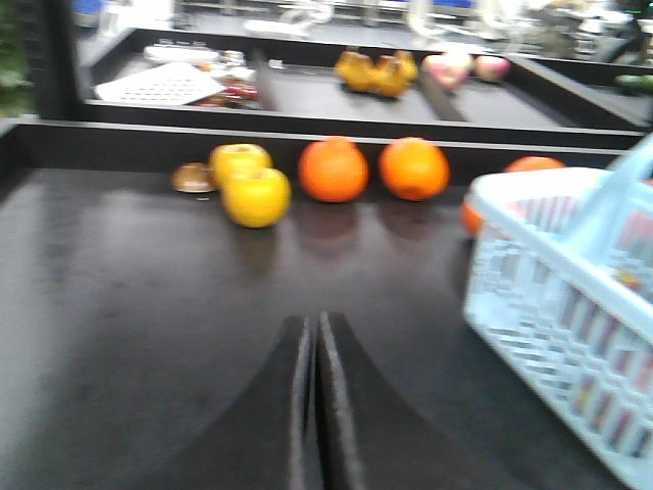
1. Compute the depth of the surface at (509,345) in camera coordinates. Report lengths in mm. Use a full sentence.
Relative to the camera, the surface at (509,345) sits at a depth of 466mm.
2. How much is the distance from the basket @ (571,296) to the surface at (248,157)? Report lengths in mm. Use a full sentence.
A straight line from the basket @ (571,296) to the surface at (248,157) would be 465mm long.
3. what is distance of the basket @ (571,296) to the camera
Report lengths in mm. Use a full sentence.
The distance from the camera to the basket @ (571,296) is 388mm.
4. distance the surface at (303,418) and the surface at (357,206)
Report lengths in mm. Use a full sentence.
distance from the surface at (303,418) to the surface at (357,206) is roughly 693mm
